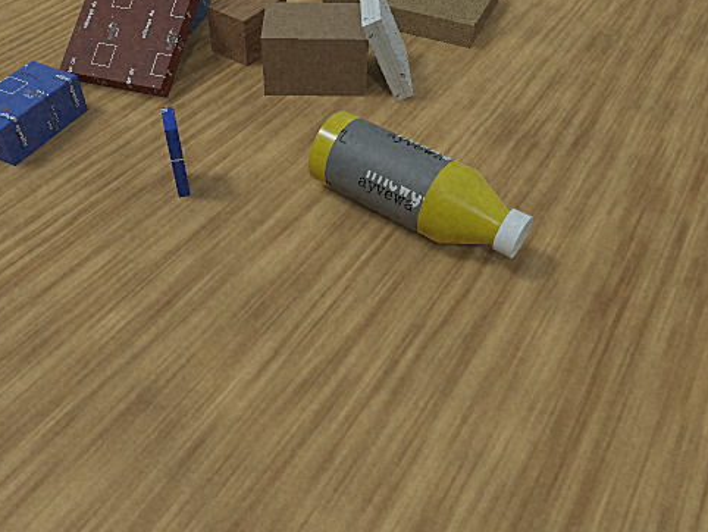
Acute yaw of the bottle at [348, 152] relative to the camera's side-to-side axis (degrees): 35
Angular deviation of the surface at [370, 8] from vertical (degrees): 65
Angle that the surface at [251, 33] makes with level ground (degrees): 89
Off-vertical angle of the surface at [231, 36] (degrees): 0
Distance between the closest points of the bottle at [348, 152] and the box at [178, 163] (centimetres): 9.0
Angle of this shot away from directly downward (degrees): 41
